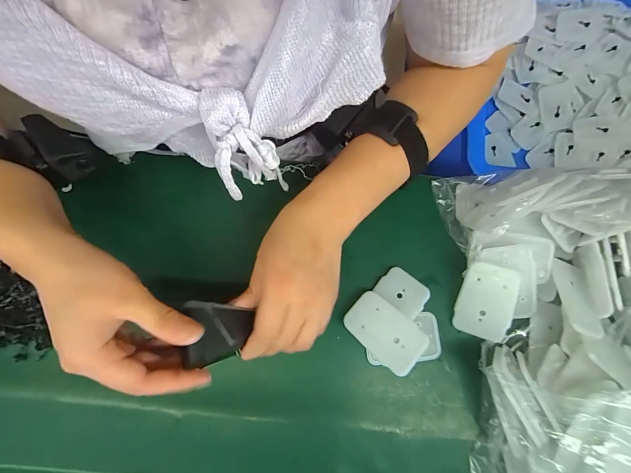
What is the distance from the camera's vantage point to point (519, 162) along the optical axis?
17.71 inches

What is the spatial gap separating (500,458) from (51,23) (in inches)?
15.82

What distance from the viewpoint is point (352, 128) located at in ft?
0.845

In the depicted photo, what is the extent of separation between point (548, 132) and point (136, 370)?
23.18 inches

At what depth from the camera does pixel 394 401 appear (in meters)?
0.255

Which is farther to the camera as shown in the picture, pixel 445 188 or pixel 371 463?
pixel 445 188

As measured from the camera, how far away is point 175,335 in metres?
0.194

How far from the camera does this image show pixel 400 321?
25.8 cm

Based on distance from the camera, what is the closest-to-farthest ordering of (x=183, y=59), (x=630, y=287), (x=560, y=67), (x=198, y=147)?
(x=183, y=59) → (x=198, y=147) → (x=630, y=287) → (x=560, y=67)

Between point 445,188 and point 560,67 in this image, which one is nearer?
point 445,188

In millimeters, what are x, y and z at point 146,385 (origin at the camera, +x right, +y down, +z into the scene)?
(-111, 98, 192)

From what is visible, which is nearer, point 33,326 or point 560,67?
point 33,326

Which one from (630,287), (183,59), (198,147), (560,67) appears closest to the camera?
(183,59)

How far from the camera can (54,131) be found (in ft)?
0.807

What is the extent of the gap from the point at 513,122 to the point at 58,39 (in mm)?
539

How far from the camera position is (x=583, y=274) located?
0.879 feet

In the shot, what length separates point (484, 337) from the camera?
263 millimetres

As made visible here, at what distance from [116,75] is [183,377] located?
0.188m

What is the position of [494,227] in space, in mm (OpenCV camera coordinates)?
(158, -8, 258)

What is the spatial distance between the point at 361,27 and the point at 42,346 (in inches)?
13.77

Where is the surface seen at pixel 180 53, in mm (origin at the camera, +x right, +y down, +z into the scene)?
(-70, -95, 152)

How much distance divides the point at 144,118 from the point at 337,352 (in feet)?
0.817

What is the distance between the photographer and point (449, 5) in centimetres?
18.8
